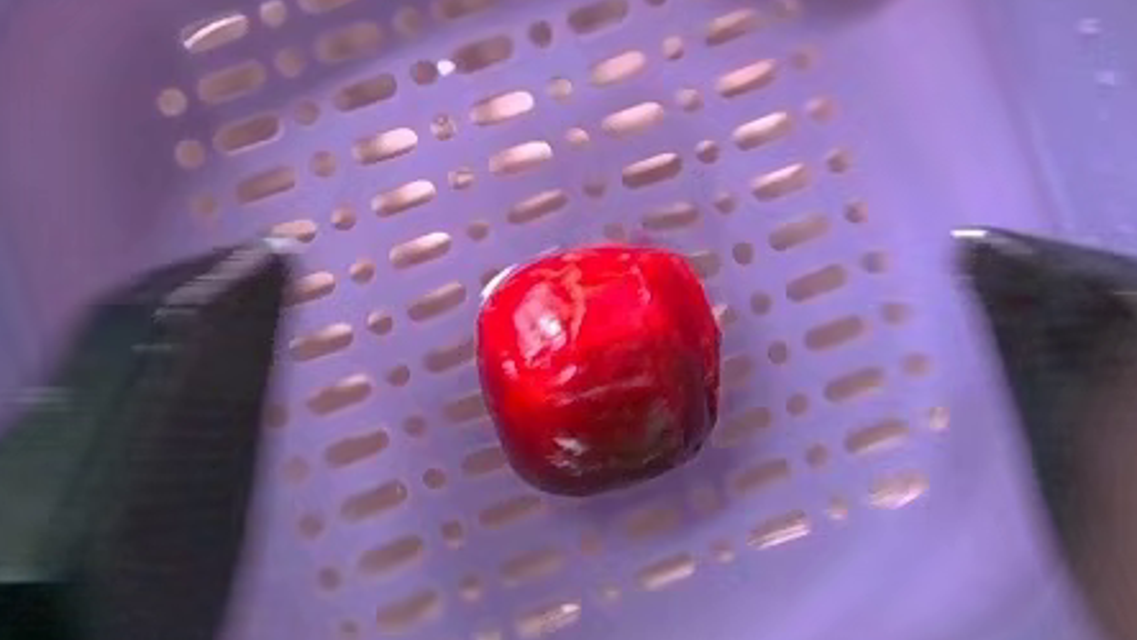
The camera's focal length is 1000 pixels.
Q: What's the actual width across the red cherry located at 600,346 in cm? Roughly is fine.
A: 3 cm.
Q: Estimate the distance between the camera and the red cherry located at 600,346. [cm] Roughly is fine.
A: 12 cm.
